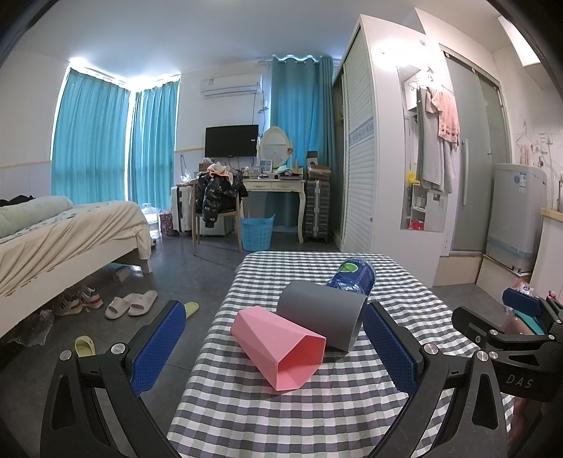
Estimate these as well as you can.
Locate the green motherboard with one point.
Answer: The camera can't see the green motherboard from here.
What's the camera's distance to the pink faceted cup? Tell me briefly.
Answer: 0.5 ft.
Point to the grey round cup.
Answer: (322, 319)
Which one is closer up, the spot at pixel (154, 291) or the spot at pixel (424, 158)? Answer in a sentence.
Answer: The spot at pixel (424, 158) is nearer the lens.
